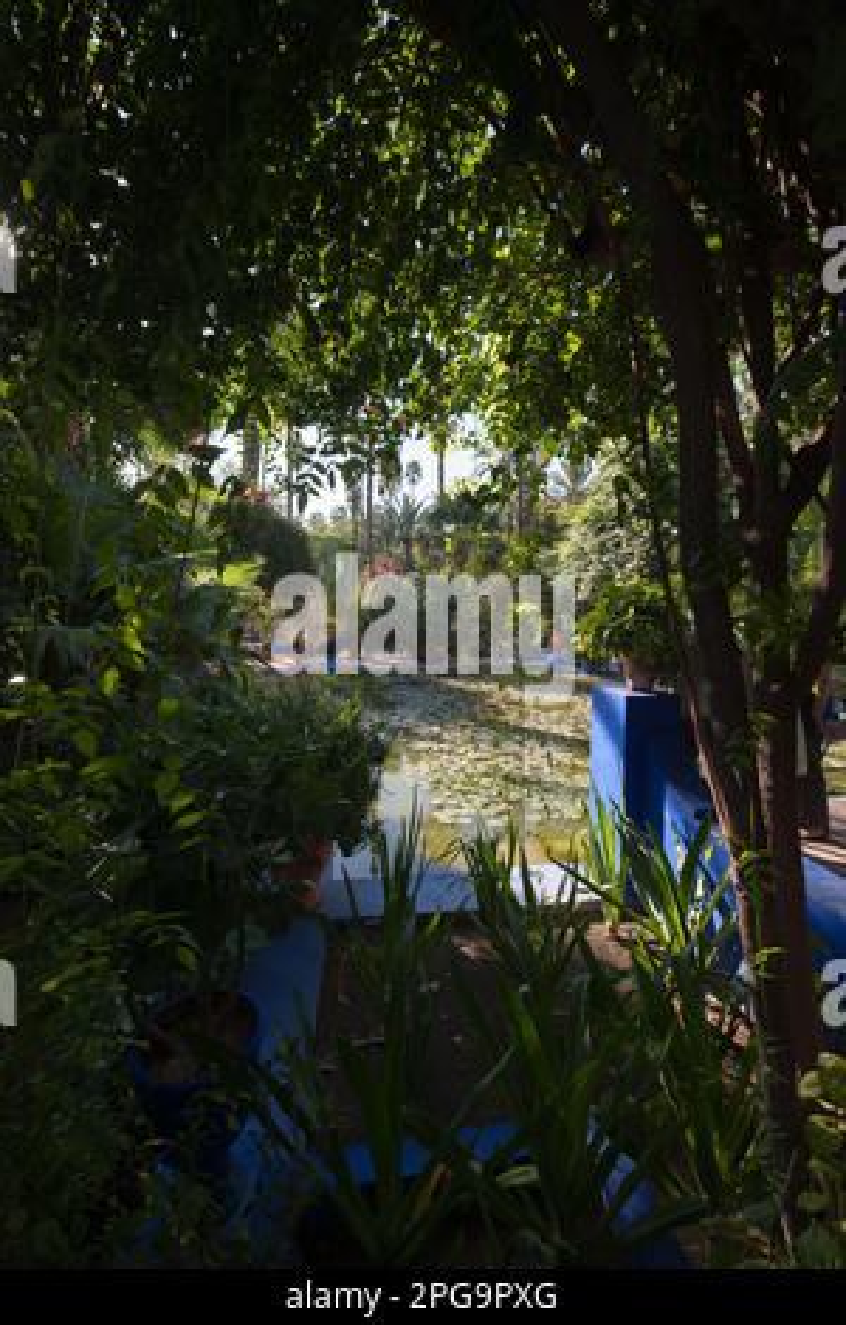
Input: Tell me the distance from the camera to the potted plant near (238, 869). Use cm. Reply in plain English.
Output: About 350 cm.
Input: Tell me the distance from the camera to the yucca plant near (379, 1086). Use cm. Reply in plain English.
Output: About 285 cm.
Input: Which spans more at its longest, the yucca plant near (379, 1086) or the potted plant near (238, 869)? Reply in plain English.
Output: The potted plant, by longest dimension.
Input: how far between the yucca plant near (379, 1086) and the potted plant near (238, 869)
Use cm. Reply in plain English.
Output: Around 88 cm, point to point.
